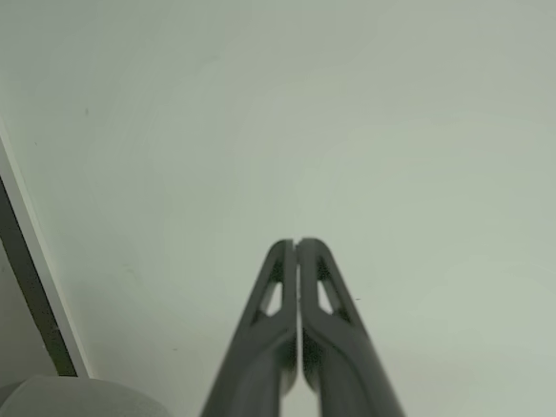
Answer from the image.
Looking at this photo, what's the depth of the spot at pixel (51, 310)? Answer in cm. It's roughly 85.4 cm from the lens.
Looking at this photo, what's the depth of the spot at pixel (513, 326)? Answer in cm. It's roughly 81.3 cm from the lens.
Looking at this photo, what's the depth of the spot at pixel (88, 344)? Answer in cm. It's roughly 90.9 cm from the lens.
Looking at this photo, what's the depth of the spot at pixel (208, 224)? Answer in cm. It's roughly 73.7 cm from the lens.
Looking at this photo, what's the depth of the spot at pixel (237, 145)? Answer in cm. It's roughly 66.1 cm from the lens.
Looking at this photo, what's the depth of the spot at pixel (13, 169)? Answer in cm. It's roughly 69.7 cm from the lens.
